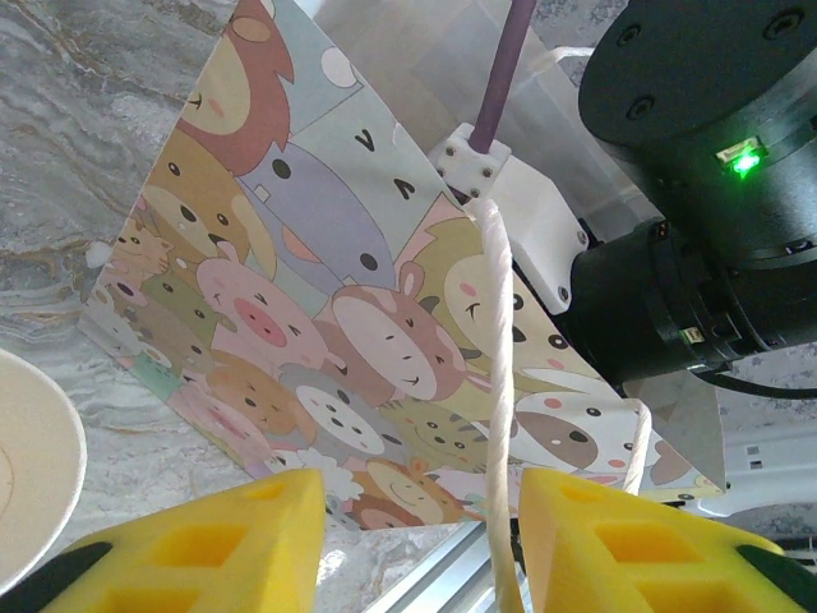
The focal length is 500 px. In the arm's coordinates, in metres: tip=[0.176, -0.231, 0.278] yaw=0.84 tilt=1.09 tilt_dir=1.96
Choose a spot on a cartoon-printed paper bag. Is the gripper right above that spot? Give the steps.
Cartoon-printed paper bag: pixel (294, 286)
Going straight down, the gripper lands at: (113, 539)
Offset right in the image ≈ 0.001 m
Offset up in the image ≈ 0.077 m
Image right, in the arm's axes = (cos(yaw), sin(yaw)) = (cos(0.84), sin(0.84)) = (0.667, 0.745)
Image up, in the arm's axes = (-sin(yaw), cos(yaw)) = (-0.745, 0.667)
Move = offset right × image right + offset up × image up = 0.001 × (0.667, 0.745) + 0.077 × (-0.745, 0.667) = (-0.057, 0.052) m
Goal = tip + move = (0.176, -0.231) + (-0.057, 0.052) = (0.119, -0.179) m
Length of the move = √((-0.057)² + 0.052²) = 0.077 m
Lined up (within 0.02 m)? 0.077 ≥ 0.02, so no
